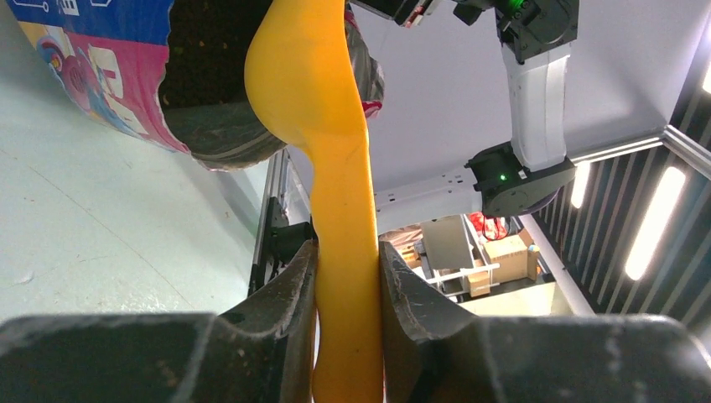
Tell me the distance from the viewpoint to the spot at pixel (620, 20). Approximately 71.9cm.
Determine the distance from the spot at pixel (525, 37) to the spot at pixel (412, 154). Best guess: 52.5cm.
In terms of distance from the camera, does the spot at pixel (525, 37) exceed the spot at pixel (412, 154)? no
Guess how far the spot at pixel (381, 142) is from the lens. 85.2cm, roughly.
